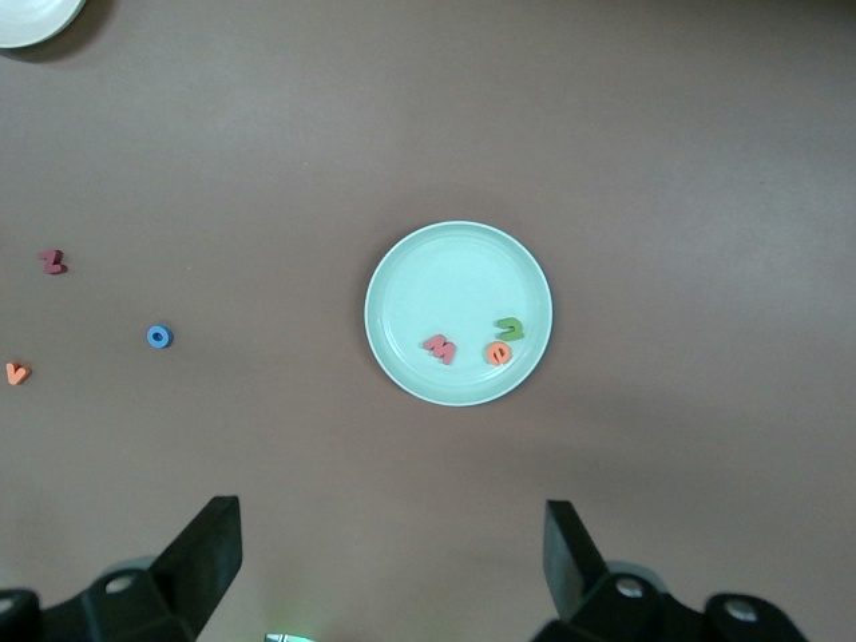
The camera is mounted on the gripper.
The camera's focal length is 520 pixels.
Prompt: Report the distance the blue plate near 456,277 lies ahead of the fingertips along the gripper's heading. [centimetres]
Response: 40.4 centimetres from the fingertips.

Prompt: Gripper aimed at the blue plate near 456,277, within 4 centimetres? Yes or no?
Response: No

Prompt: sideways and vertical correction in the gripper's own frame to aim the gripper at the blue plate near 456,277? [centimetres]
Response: The gripper should go 4.2 centimetres to the right and 6.2 centimetres up.

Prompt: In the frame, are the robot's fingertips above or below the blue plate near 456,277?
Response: The robot's fingertips appear below the blue plate near 456,277 in the frame.

